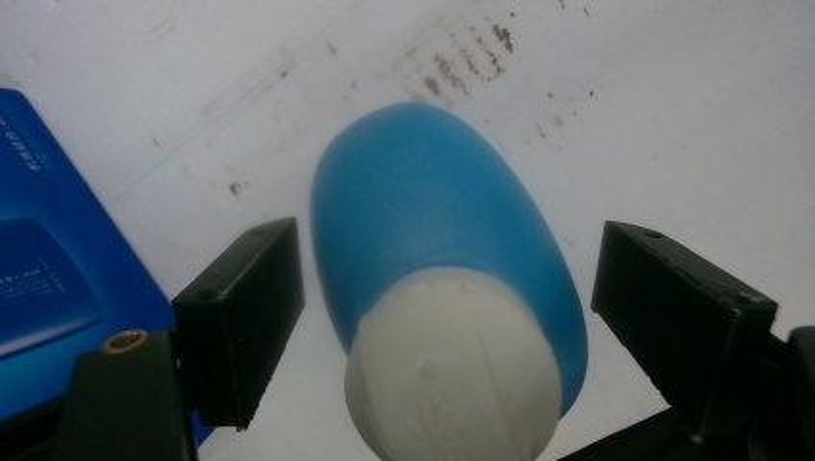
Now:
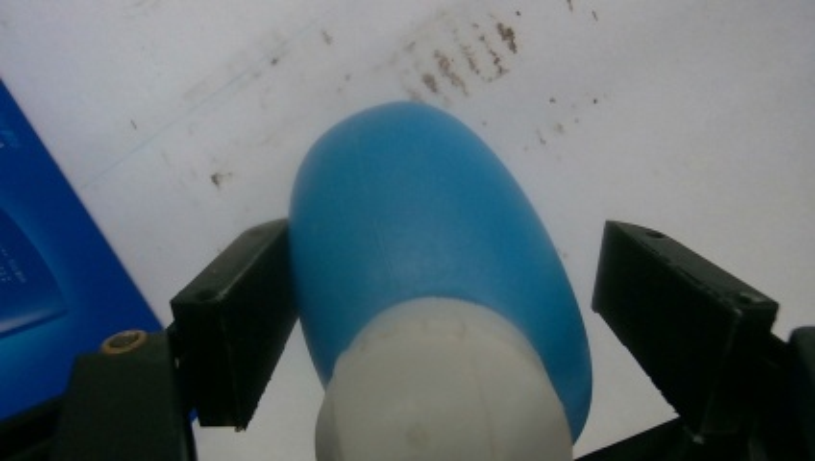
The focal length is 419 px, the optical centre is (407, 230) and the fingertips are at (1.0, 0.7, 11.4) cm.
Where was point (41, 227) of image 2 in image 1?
[75, 242]
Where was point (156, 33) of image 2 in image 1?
[173, 55]
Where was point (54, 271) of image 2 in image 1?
[89, 283]
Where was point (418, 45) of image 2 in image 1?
[418, 50]
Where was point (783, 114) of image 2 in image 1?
[777, 95]
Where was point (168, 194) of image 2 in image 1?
[190, 206]
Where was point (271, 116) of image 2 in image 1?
[283, 126]
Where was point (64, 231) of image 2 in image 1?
[96, 245]
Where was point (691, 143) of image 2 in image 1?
[687, 128]
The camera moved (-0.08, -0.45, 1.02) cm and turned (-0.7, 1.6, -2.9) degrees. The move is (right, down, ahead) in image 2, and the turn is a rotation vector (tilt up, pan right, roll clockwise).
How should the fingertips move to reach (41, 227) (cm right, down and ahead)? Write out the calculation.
Same point in image 1: (75, 242)
Lens distortion: small
Corrected for the turn = (75, 242) rotated by (0.7, -1.6, 2.9) degrees = (55, 220)
Disparity in x = 55 - 41 = 14 px
Pixels from centre = 55 - 407 = -352 px
Depth = (focal length * move right - pixels from centre * move ahead) / disparity = (419 * (-0.08) - (-352) * 1.02) / 14 = (-33.52 - (-359.04)) / 14 = 325.52 / 14 = 23.3 cm
Right of the camera ≈ -20.6 cm
Down from the camera ≈ -0.2 cm
Offset = (right, down, depth) - fingertips = (-20.6, -0.2, 23.3) - (1.0, 0.7, 11.4) = (-21.6, -0.9, 11.9) cm
Would closing now pinch that exact spot? no
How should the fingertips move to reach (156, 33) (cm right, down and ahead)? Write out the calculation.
Same point in image 1: (173, 55)
Lens distortion: small, but there's too little parallax to triangulate reliably
Depth ≈ 23.1 cm
Right of the camera ≈ -14.0 cm
Down from the camera ≈ -11.0 cm
Offset = (right, down, depth) - fingertips = (-14.0, -11.0, 23.1) - (1.0, 0.7, 11.4) = (-15.0, -11.7, 11.7) cm
Would closing now pinch that exact spot? no
